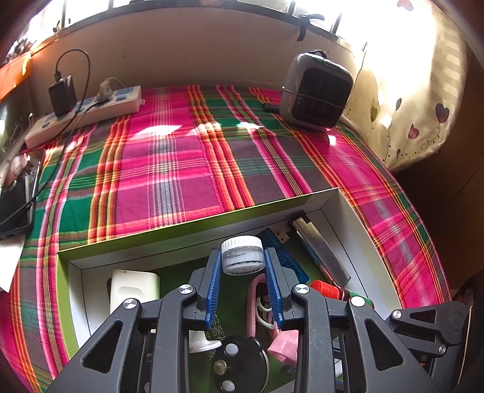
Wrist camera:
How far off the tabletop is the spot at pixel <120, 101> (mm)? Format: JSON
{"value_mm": 25}
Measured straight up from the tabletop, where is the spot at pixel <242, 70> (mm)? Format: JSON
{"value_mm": 37}
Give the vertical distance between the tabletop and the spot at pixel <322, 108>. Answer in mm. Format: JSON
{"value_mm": 51}
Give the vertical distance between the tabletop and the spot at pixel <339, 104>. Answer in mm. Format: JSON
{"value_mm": 69}
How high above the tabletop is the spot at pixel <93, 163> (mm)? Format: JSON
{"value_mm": 0}
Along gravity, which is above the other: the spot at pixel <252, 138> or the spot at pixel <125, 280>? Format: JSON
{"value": "spot at pixel <125, 280>"}
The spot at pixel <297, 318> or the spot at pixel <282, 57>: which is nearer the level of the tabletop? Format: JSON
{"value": "spot at pixel <297, 318>"}
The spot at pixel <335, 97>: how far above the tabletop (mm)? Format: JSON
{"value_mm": 80}
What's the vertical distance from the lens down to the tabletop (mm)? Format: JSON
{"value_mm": 138}
